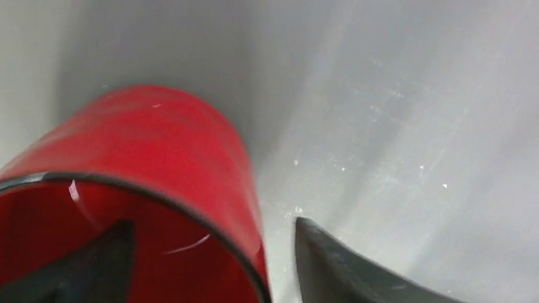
- the red mug left-right relation to gripper: Left.
- the red mug z-depth: 0.096 m.
